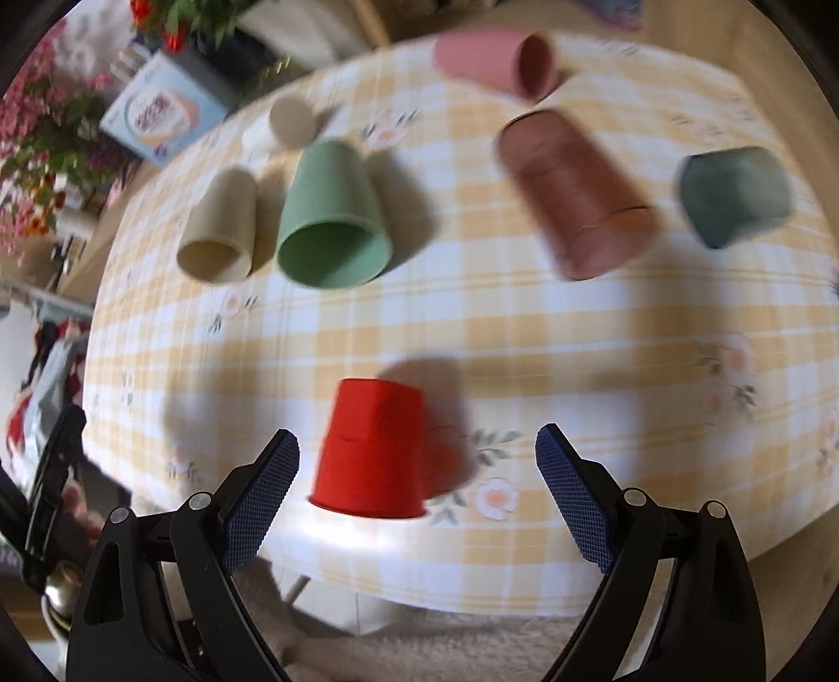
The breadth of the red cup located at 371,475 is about 5.1 centimeters.
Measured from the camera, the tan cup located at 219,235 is 20.9 centimeters away.
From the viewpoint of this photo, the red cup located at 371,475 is 13.6 centimeters away.
